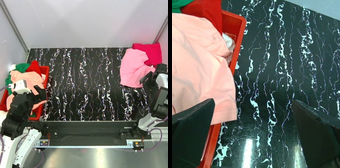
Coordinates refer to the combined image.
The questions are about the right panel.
[request] gripper has to go left to reach the soft salmon cloth t-shirt near (x=184, y=66)?
[reply] Yes.
[request] how much further forward from the jaw tips to the soft salmon cloth t-shirt near (x=184, y=66)
Give it in meters.
[reply] 0.127
